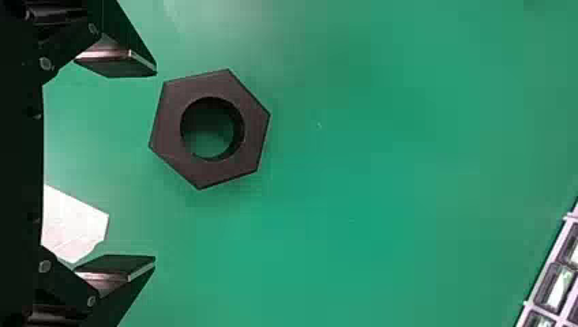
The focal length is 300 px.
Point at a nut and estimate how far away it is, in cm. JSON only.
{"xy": [207, 172], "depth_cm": 24.0}
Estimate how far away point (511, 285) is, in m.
0.47
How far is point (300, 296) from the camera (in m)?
0.34
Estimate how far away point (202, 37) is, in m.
0.28
